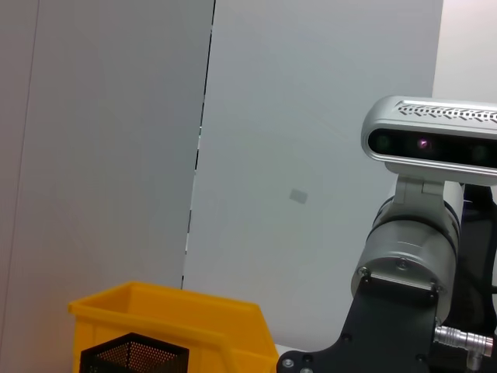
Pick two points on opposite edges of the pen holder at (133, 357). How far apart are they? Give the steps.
Actual size ≈ 9.5 cm
Edge pixels: (81, 353), (189, 353)
Apparent size = 189 - 81 = 108 px
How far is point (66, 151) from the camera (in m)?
0.56
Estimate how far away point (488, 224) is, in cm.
211.8
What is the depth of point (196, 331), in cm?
47.4
